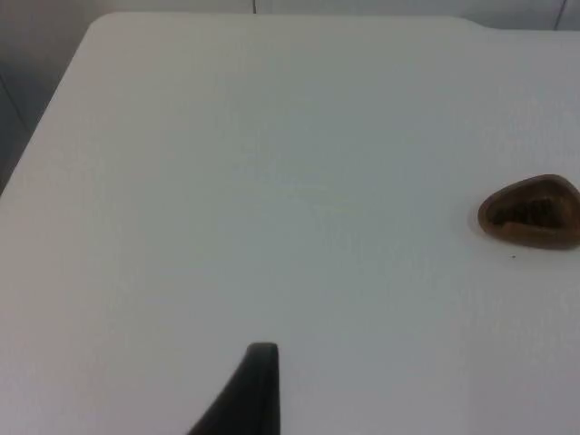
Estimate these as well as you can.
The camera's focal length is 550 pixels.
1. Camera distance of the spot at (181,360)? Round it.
42 cm
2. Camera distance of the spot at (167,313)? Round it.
45 cm
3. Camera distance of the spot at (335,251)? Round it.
49 cm
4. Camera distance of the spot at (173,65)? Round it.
67 cm
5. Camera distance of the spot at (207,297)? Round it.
46 cm
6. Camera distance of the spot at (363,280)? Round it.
47 cm
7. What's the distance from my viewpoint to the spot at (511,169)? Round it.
55 cm
